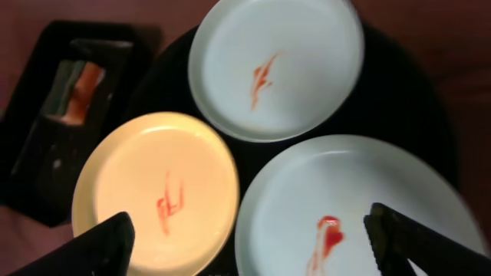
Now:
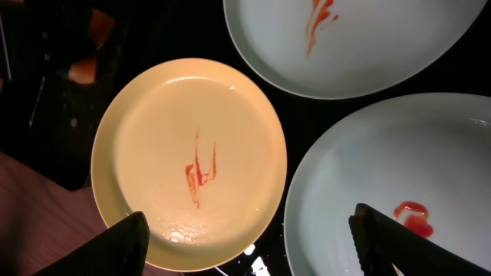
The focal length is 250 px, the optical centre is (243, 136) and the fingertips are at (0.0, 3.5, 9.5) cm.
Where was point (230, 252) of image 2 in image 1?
[193, 270]
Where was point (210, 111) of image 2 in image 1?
[179, 153]
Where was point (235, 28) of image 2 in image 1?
[199, 91]
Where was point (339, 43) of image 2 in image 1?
[274, 101]
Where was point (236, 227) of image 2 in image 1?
[200, 249]
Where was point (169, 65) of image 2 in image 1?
[146, 118]
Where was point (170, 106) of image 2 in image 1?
[146, 151]
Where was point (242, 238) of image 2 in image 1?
[204, 258]
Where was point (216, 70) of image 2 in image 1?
[184, 122]
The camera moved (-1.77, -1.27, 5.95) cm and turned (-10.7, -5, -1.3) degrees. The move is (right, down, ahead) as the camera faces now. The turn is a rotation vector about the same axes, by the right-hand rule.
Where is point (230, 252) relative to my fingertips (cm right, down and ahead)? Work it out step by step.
In image 1: (193, 270)
Lens distortion: small
Corrected for the turn = (193, 270) rotated by (10.7, 5, 1.3) degrees = (216, 213)
Shift in y = 213 − 252 = -39 px
Pixels from centre = 213 − 136 = 77 px
Depth = (focal length × move down − pixels from centre × move ahead) ÷ shift = (250 × (-1.27) − 77 × 5.95) ÷ (-39) = (-317.5 − 458.15) ÷ (-39) = -775.65 ÷ (-39) = 19.9 cm
Right of the camera = (x − centre x) × depth ÷ focal length = (230 − 243) × 19.9 ÷ 250 = -1.0 cm
Down from the camera = (y − centre y) × depth ÷ focal length = (252 − 136) × 19.9 ÷ 250 = 9.2 cm
From the fingertips = (right, down, depth) − fingertips = (-1.0, 9.2, 19.9) − (0.0, 3.5, 9.5) = (-1.0, 5.7, 10.4) cm
If I closed now, would that point be between the fingertips? no
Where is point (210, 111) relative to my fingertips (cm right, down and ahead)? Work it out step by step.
In image 1: (179, 153)
Lens distortion: small
Corrected for the turn = (179, 153) rotated by (10.7, 5, 1.3) degrees = (202, 105)
Shift in x = 202 − 210 = -8 px, too small to triangulate
Depth ≈ 23.2 cm
Right of the camera = (x − centre x) × depth ÷ focal length = (210 − 243) × 23.2 ÷ 250 = -3.1 cm
Down from the camera = (y − centre y) × depth ÷ focal length = (111 − 136) × 23.2 ÷ 250 = -2.3 cm
From the fingertips = (right, down, depth) − fingertips = (-3.1, -2.3, 23.2) − (0.0, 3.5, 9.5) = (-3.1, -5.8, 13.7) cm
If I closed now, would that point be between the fingertips? no
